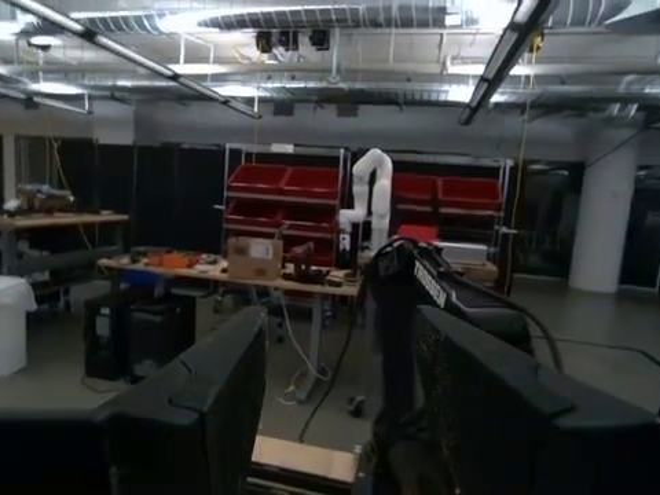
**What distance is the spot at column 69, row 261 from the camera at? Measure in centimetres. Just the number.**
350.9

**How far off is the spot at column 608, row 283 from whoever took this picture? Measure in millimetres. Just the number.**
5749

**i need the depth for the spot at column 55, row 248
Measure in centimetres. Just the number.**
363.7

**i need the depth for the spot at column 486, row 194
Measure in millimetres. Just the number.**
4360

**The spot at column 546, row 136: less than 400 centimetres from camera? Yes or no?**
No.

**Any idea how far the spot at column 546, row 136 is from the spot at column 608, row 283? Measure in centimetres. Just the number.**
203.2

